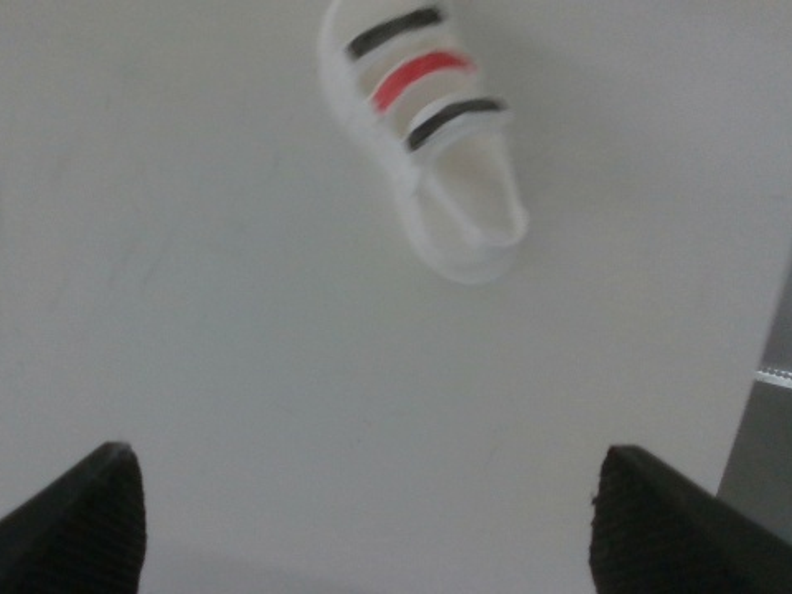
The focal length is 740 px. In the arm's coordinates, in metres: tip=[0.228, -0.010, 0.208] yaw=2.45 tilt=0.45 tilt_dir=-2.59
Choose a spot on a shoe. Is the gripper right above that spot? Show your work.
Shoe: at (431, 134)
Spot straight below the gripper: (273, 412)
Error right in the image ≈ 0.048 m
Error up in the image ≈ 0.100 m
Image right, in the arm's axes = (cos(yaw), sin(yaw)) = (cos(2.45), sin(2.45)) = (-0.770, 0.638)
Image up, in the arm's axes = (-sin(yaw), cos(yaw)) = (-0.638, -0.770)
Move = error right · image right + error up · image up = 0.048 · (-0.770, 0.638) + 0.100 · (-0.638, -0.770) = (-0.101, -0.046) m
New position = tip + move = (0.228, -0.010) + (-0.101, -0.046) = (0.127, -0.056) m
Distance to move = √((-0.101)² + (-0.046)²) = 0.111 m
Lined up (within 0.02 m)? 0.111 ≥ 0.02, so no
